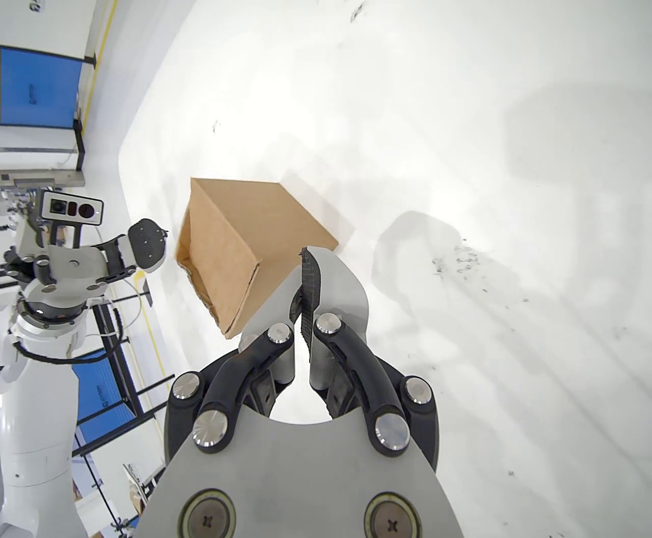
Query: What's the z-distance of pixel x=106, y=486 from the camera?
Result: It's roughly 263 cm from the lens.
Query: What's the z-distance of pixel x=124, y=106 from the camera?
Result: It's roughly 199 cm from the lens.
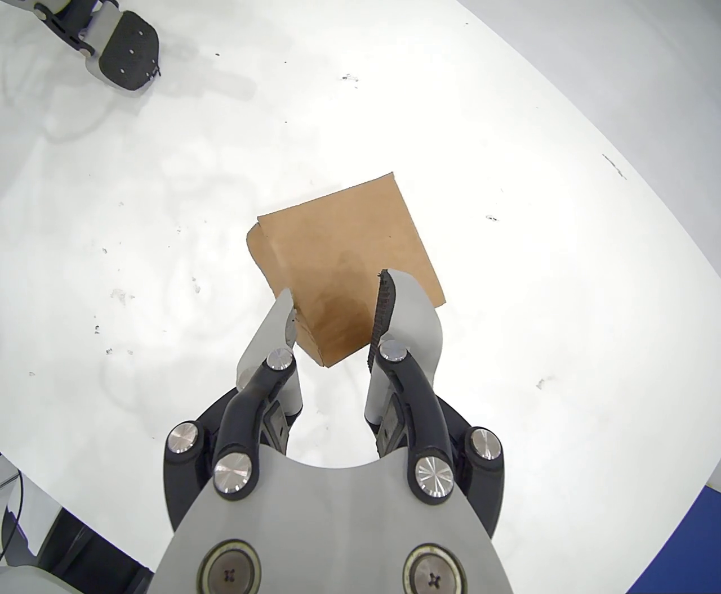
Query: What's the z-distance of pixel x=627, y=226 from the camera?
Result: It's roughly 25 cm from the lens.
Query: What's the z-distance of pixel x=506, y=547 from the camera?
Result: It's roughly 24 cm from the lens.
